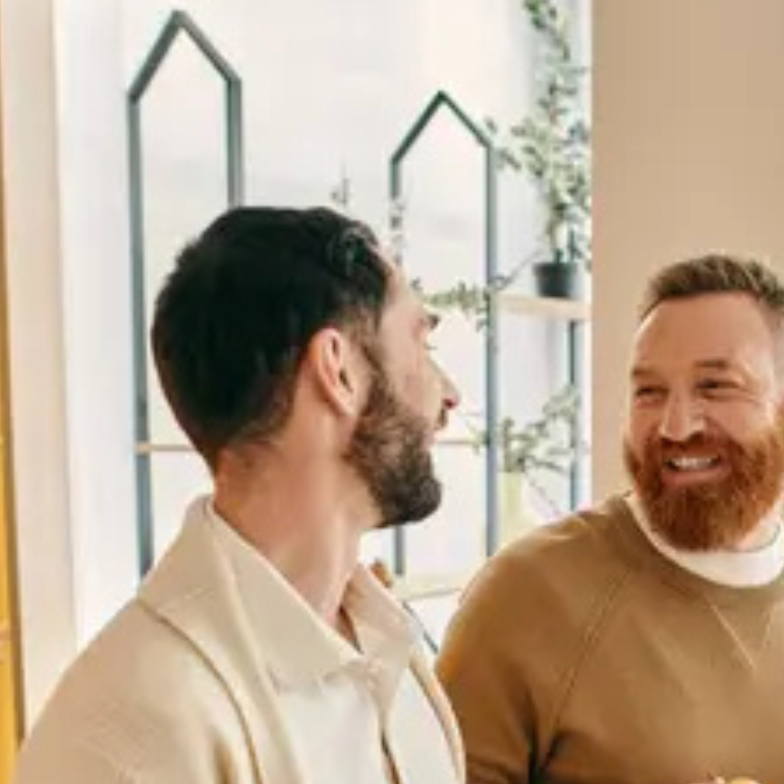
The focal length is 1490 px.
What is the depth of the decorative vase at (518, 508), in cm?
409.0
